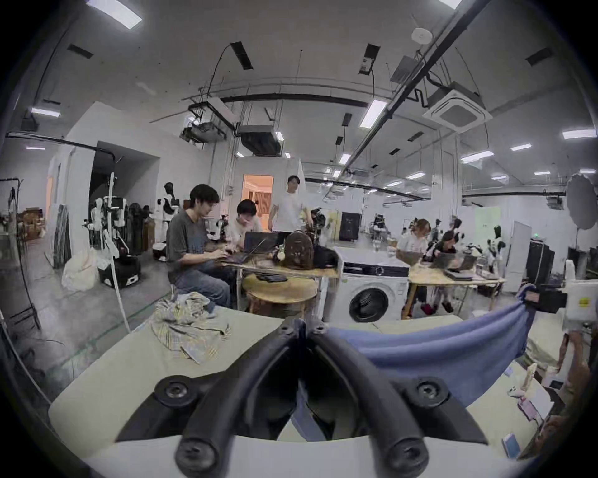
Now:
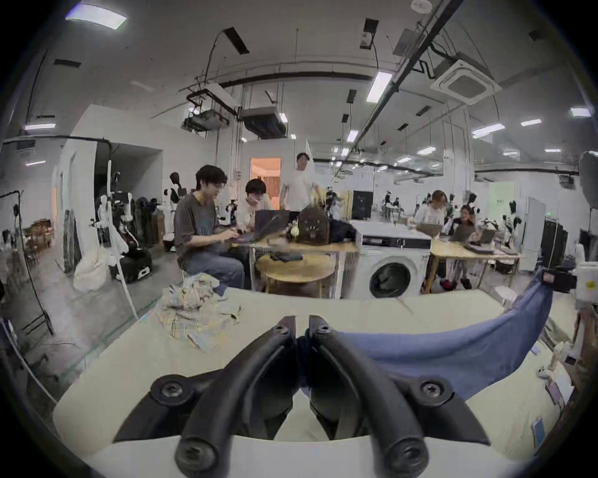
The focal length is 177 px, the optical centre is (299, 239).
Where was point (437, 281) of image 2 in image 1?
[418, 305]
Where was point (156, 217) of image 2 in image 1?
[147, 225]
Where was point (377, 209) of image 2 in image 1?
[364, 231]
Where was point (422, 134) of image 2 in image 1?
[413, 159]
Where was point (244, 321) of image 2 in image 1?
[232, 337]
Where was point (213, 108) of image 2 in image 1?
[212, 121]
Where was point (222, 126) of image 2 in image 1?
[219, 140]
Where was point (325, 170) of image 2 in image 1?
[315, 190]
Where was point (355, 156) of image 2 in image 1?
[346, 178]
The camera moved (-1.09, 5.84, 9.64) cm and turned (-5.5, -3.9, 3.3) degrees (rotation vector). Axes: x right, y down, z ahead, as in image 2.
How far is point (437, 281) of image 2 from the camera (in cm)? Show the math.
Same point in image 1: (418, 305)
Lens distortion: too large to triangulate
Depth by eye: about 175.9 cm
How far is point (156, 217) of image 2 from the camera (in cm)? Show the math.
Same point in image 1: (147, 225)
Lens distortion: too large to triangulate
Depth by eye: about 340.5 cm
